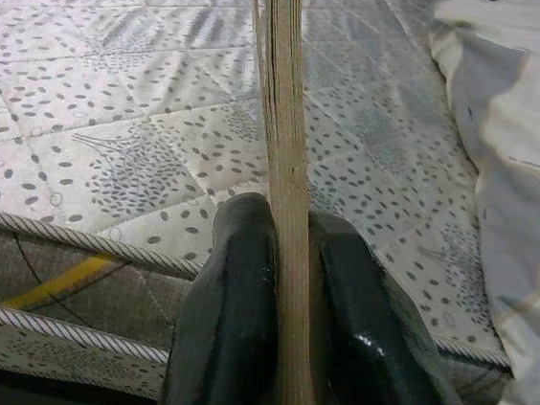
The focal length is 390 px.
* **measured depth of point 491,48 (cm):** 49.3
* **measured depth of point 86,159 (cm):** 29.8
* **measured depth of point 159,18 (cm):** 47.5
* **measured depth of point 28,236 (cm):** 25.2
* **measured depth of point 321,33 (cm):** 59.7
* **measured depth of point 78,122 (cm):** 32.0
